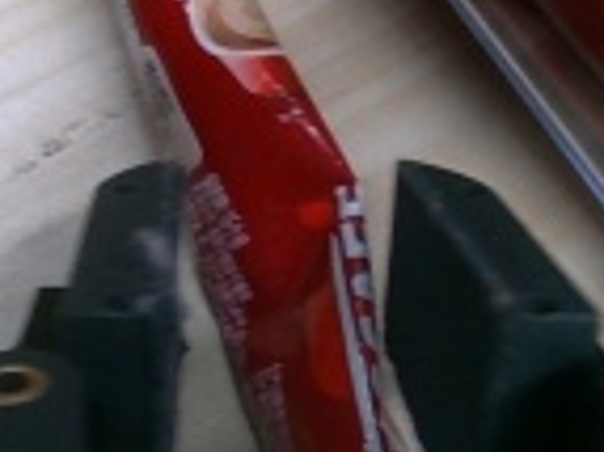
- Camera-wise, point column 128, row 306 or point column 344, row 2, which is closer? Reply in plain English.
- Going with point column 128, row 306.
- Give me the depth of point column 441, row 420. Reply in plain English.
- Estimated at 3 inches.
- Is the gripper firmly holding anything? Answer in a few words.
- No, the jaws look open
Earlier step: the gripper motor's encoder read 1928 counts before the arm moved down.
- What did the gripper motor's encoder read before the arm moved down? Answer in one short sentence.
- The encoder read 1928 counts.
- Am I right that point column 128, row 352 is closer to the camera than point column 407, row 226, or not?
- yep
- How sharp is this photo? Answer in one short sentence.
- The photo is blurry and low in detail.
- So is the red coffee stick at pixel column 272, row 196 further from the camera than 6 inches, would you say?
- nope
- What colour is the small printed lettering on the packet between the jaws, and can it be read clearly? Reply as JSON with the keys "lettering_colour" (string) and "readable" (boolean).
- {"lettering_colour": "white", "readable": false}
